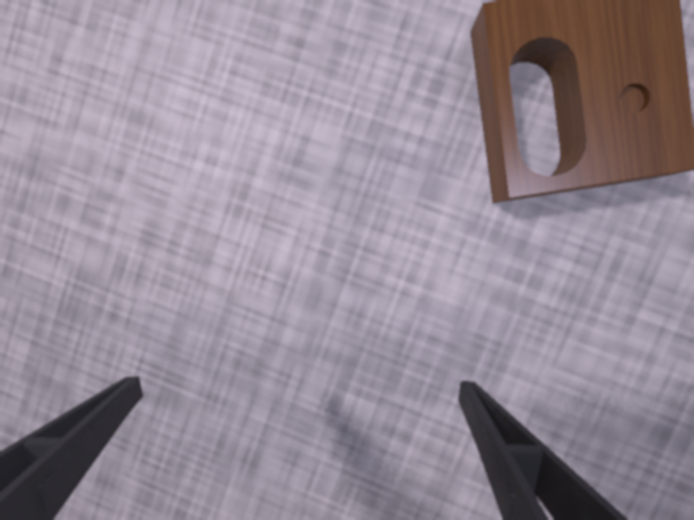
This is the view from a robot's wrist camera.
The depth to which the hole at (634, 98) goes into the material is 0.3 cm.
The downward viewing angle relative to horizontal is 84°.
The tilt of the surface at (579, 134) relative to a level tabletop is 88°.
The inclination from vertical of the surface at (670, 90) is 90°.
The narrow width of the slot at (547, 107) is 2.7 cm.
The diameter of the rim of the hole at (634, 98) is 1.2 cm.
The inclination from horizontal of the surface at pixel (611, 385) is 0°.
